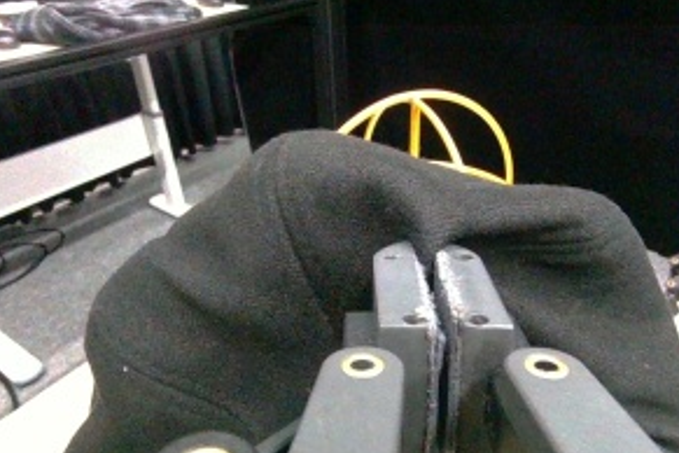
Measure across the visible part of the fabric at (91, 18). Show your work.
Real size ≈ 35.9 cm
Endpoints: (18, 30), (189, 4)
Apparent size = √((189 − 18)² + (30 − 4)²) = 173 px
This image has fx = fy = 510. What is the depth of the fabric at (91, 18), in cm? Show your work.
Depth = focal length × real size / apparent size = 510 × 35.9 / 173 = 105.8 cm
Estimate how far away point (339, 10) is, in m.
1.409
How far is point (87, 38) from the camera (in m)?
1.012
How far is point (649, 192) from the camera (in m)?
1.330
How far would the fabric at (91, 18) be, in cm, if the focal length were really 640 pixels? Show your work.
Depth = focal length × real size / apparent size = 640 × 35.9 / 173 = 132.8 cm
